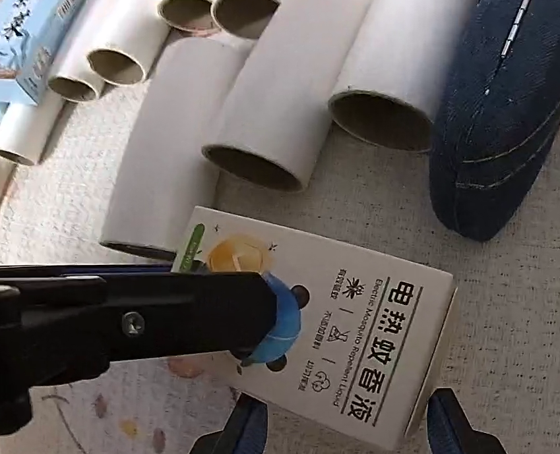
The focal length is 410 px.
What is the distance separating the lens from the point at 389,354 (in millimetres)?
98

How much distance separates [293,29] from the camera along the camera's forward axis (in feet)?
0.501

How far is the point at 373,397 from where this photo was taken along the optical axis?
0.097 metres

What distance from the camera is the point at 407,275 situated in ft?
0.336

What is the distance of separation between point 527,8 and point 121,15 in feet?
0.739

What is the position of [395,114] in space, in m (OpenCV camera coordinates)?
(0.045, -0.047, 0.156)

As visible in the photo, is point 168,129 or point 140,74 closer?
point 168,129

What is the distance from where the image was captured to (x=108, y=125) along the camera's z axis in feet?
0.790

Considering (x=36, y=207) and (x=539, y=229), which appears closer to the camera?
(x=539, y=229)

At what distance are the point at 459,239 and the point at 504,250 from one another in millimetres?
17

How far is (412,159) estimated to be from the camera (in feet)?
0.505

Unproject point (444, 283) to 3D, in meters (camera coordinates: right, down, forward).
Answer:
(0.042, 0.014, 0.098)

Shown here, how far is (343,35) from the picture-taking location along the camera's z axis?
14.9 cm

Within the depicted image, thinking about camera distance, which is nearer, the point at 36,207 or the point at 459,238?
the point at 459,238

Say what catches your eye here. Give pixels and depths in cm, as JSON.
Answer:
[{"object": "dark blue denim case", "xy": [512, 70], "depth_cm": 9.8}, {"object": "white mosquito-repellent box", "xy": [342, 335], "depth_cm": 10.4}]

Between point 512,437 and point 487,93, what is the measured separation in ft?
0.365

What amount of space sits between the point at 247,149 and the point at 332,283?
0.066 metres

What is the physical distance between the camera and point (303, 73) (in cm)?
15.1
